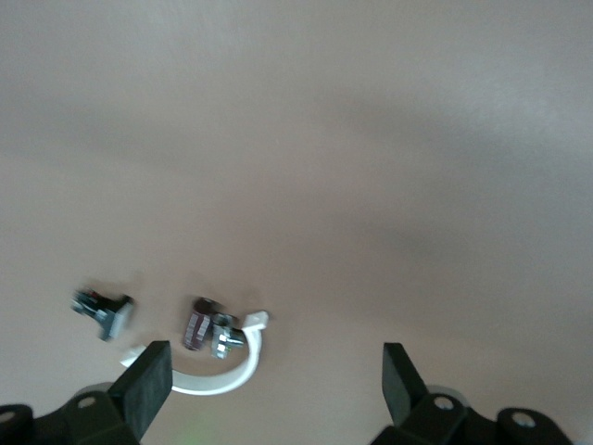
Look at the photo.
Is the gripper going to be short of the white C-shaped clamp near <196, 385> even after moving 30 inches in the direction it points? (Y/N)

N.

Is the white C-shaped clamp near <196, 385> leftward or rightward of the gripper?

left

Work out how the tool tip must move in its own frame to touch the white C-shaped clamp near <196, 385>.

5.1 inches left / 7.0 inches down / 11.9 inches forward.

